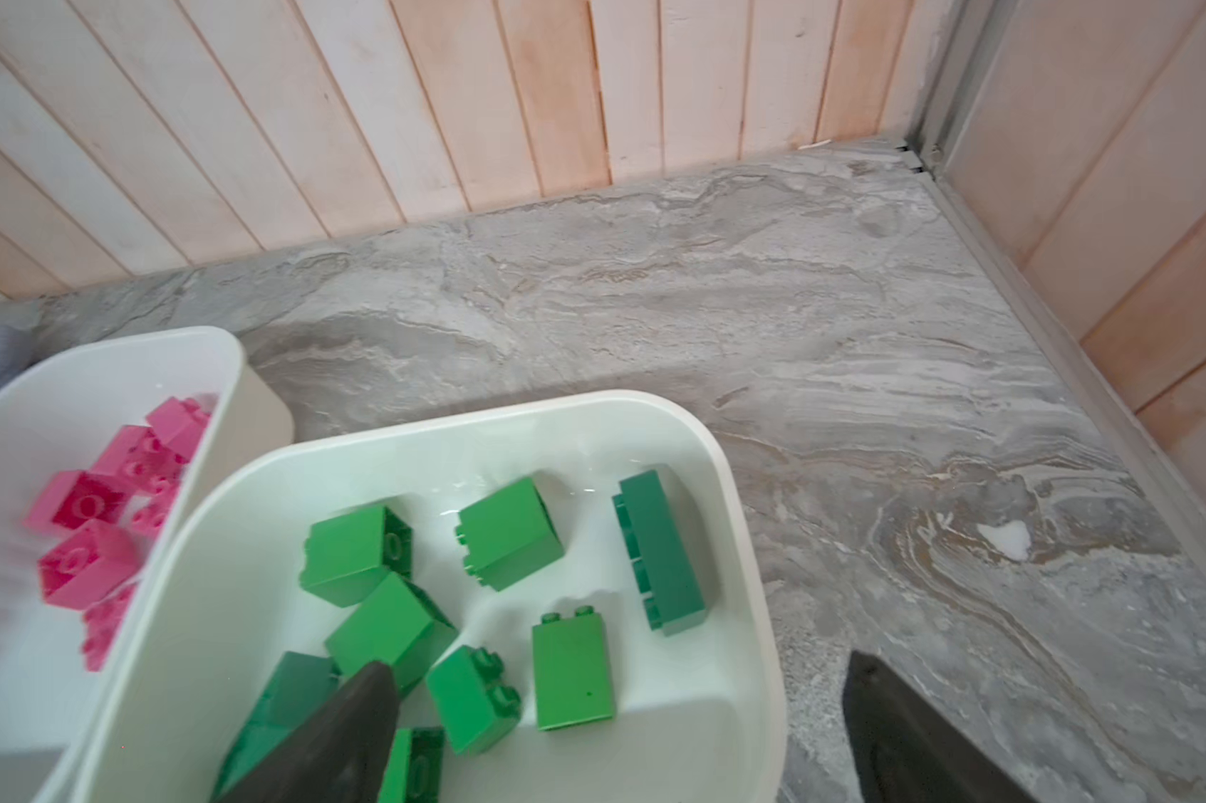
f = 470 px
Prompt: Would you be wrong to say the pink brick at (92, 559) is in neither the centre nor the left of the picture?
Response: yes

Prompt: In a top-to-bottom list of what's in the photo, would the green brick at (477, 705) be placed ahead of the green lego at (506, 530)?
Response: no

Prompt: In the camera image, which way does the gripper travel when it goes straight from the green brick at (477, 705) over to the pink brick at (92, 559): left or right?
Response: left

